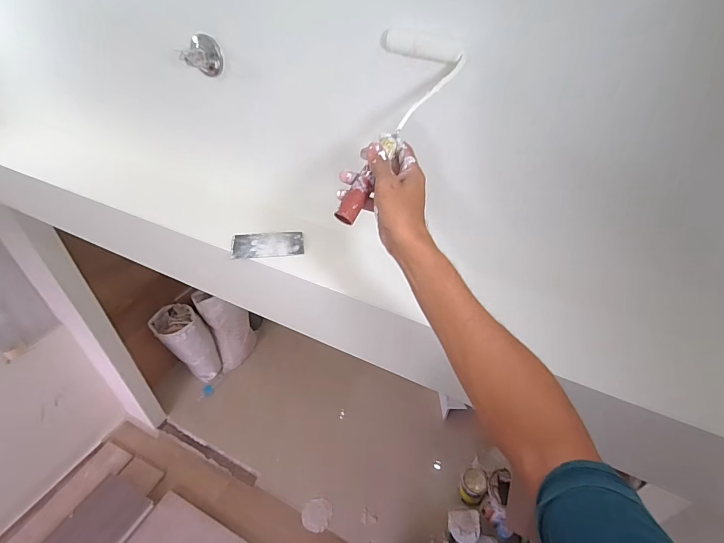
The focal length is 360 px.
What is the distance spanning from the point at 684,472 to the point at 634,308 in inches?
12.66

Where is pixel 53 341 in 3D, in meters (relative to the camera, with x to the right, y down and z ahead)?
(-1.887, 0.428, 2.275)

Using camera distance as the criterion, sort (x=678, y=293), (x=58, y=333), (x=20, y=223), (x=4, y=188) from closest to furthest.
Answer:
(x=678, y=293) < (x=4, y=188) < (x=20, y=223) < (x=58, y=333)

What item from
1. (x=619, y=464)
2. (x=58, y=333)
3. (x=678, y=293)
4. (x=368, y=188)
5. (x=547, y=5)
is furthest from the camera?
(x=58, y=333)

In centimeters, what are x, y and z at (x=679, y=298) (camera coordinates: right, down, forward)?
(57.8, 4.9, 64.7)

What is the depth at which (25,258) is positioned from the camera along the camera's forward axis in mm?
1996

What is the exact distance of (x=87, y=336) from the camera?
235.7 centimetres

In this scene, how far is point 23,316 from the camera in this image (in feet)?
6.925

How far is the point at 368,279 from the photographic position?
0.727 meters

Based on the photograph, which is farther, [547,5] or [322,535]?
[322,535]

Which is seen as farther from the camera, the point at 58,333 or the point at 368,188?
the point at 58,333

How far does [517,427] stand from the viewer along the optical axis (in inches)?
13.33

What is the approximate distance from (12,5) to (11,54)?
0.474ft

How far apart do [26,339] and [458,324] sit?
9.007 feet

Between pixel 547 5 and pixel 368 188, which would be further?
pixel 547 5

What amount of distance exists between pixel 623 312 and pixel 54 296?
8.976 ft

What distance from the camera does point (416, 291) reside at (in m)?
0.406

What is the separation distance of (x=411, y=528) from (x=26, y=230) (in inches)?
109.49

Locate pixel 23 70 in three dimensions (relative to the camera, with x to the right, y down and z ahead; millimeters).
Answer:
(-978, -582, 1062)

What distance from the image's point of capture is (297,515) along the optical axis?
8.099 ft

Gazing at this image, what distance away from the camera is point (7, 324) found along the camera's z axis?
2082 millimetres

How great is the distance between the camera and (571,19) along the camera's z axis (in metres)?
0.555

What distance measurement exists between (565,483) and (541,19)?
0.660 metres
